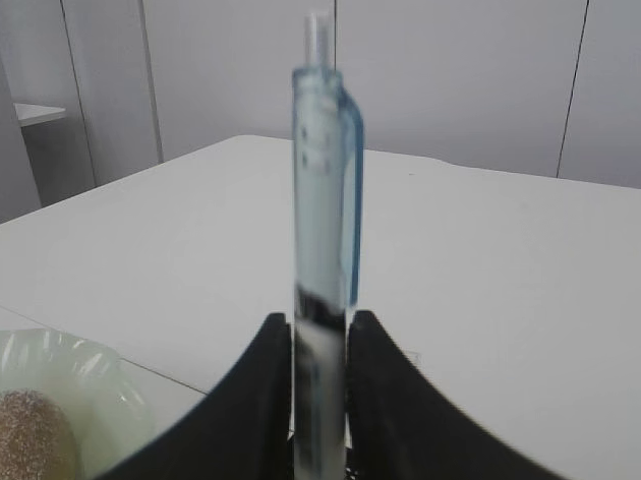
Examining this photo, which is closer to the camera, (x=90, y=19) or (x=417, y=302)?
(x=417, y=302)

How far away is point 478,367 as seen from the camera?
0.371 m

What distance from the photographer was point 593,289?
1.504 feet

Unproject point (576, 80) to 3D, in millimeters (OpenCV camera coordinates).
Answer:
(367, -229, 714)

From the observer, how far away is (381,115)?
0.884 meters

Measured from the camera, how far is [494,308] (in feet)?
1.432

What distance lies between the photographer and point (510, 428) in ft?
1.051

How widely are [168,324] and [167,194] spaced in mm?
327

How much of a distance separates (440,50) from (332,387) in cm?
78.4

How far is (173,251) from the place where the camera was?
21.72 inches

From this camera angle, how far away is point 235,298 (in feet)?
1.517

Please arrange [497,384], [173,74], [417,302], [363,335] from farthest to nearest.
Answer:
[173,74]
[417,302]
[497,384]
[363,335]

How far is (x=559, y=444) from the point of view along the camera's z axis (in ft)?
1.011

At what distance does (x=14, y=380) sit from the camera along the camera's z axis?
1.047 feet

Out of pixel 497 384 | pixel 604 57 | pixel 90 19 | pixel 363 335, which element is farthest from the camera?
pixel 90 19

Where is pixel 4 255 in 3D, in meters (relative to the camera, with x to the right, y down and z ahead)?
(-0.348, 0.017, 0.556)

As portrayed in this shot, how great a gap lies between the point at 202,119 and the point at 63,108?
62.0 cm

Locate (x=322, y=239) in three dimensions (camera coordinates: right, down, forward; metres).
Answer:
(0.000, 0.000, 0.101)

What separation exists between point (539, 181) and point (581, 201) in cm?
8.1

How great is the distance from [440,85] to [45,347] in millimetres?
692

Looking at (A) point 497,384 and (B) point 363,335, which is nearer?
(B) point 363,335

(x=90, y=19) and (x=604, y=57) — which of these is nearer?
(x=604, y=57)
